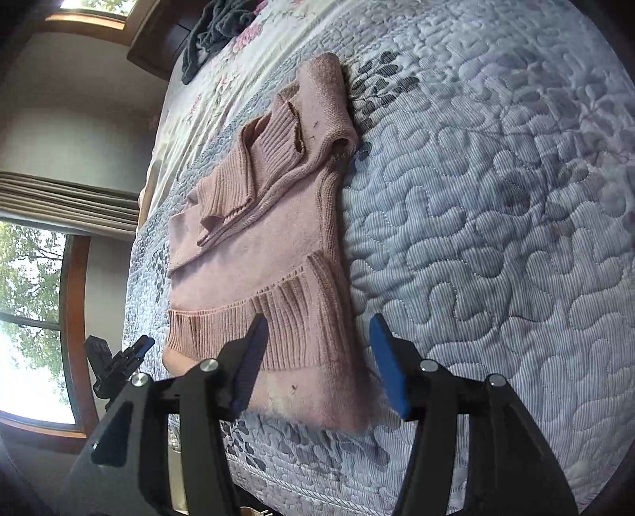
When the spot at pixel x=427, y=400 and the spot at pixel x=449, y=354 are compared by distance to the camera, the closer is the spot at pixel x=427, y=400.
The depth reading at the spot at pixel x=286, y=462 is 214 mm.
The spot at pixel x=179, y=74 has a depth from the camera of 898 mm.
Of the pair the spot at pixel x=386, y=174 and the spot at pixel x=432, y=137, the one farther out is the spot at pixel x=386, y=174.
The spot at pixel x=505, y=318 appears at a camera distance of 109 mm.
